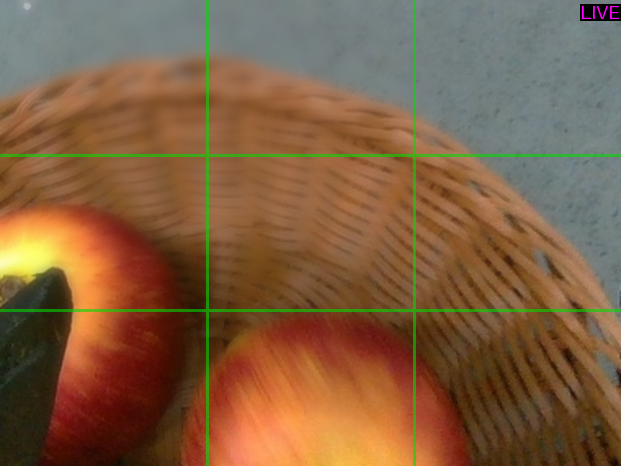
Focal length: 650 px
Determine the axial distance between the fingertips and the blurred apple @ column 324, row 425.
1.0cm.
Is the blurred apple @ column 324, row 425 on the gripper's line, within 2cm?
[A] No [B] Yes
[A] No
